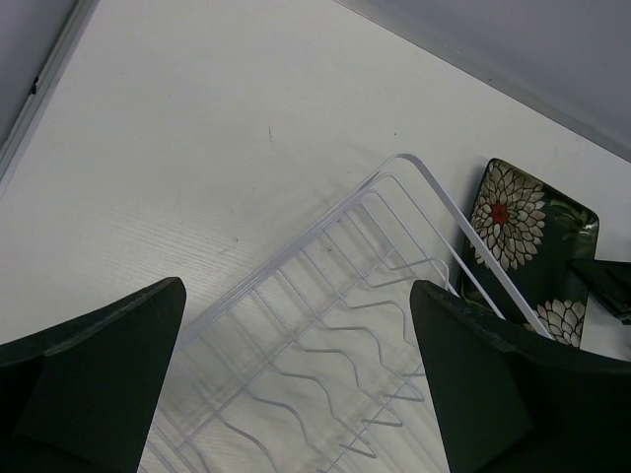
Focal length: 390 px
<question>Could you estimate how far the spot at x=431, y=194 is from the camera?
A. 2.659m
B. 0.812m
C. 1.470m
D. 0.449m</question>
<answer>D</answer>
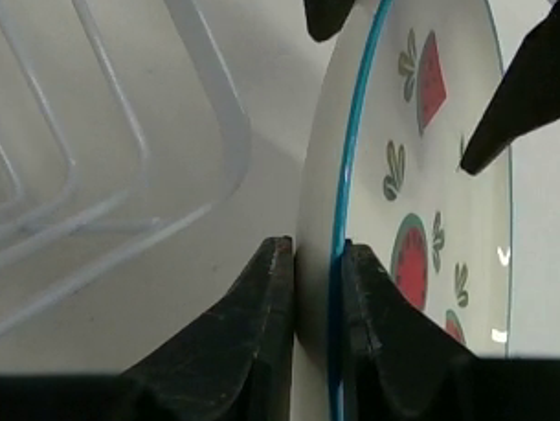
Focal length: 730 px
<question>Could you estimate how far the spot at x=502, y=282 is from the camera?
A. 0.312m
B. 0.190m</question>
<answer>A</answer>
